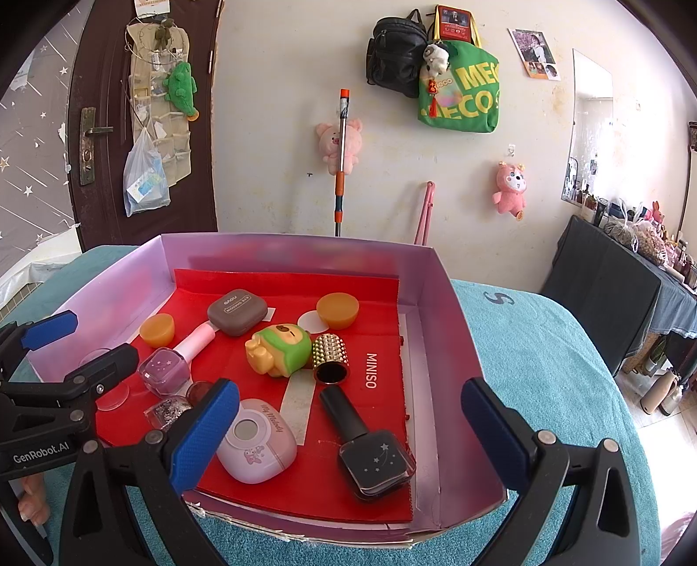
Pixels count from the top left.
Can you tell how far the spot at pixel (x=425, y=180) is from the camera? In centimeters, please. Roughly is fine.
around 106cm
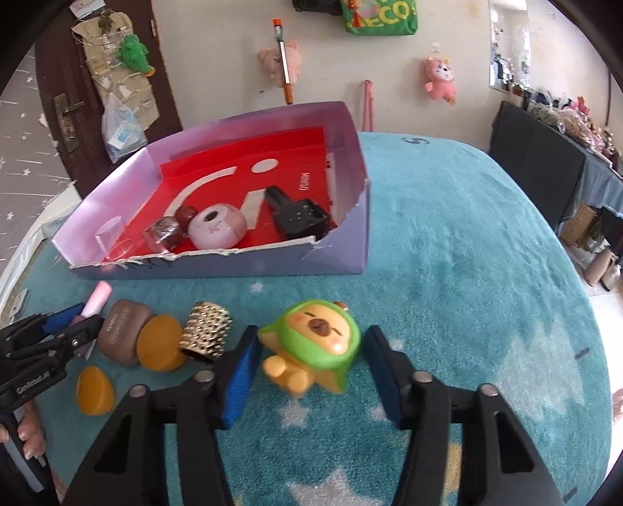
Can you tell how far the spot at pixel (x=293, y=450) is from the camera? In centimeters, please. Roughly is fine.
around 9cm
